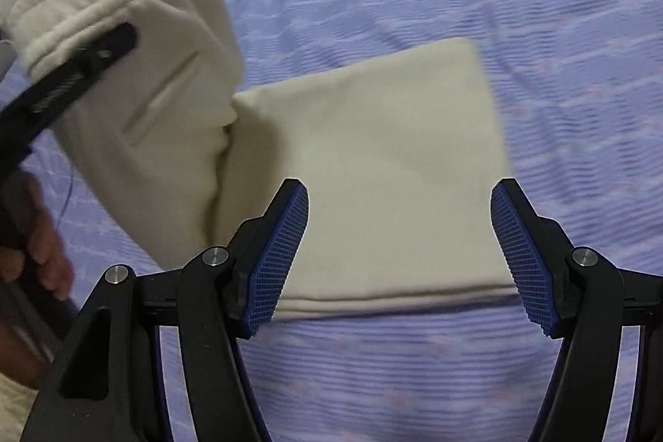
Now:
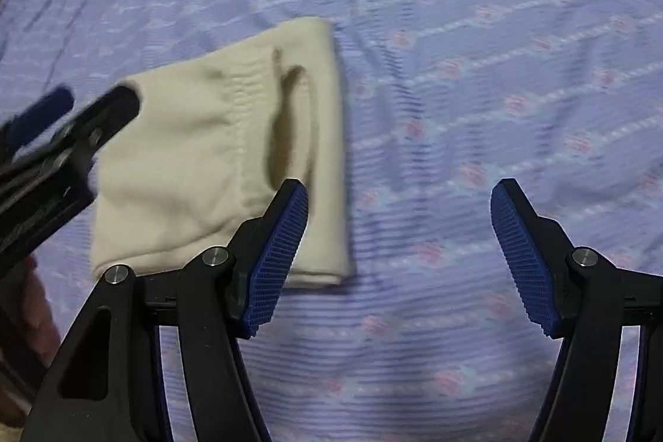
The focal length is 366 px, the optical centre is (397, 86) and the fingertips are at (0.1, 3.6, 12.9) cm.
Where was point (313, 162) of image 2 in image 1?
[481, 177]
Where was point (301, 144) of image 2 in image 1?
[467, 161]
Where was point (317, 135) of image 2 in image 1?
[483, 154]
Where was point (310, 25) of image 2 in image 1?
[459, 47]
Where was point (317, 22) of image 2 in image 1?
[468, 44]
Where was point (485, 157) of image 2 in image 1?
[636, 171]
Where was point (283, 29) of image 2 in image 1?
[428, 49]
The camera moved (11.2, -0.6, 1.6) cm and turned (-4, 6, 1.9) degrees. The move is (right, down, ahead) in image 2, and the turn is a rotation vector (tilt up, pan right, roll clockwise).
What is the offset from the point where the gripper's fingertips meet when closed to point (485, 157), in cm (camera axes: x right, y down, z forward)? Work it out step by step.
Match in image 1: (636, 171)
Lens distortion: too large to triangulate
Depth by eye ≈ 26.4 cm
Right of the camera ≈ 6.6 cm
Down from the camera ≈ 5.3 cm
From the fingertips = (right, down, depth) - fingertips = (6.6, 5.3, 26.4) - (0.1, 3.6, 12.9) = (6.5, 1.7, 13.5) cm
Would the fingertips close on that exact spot? no
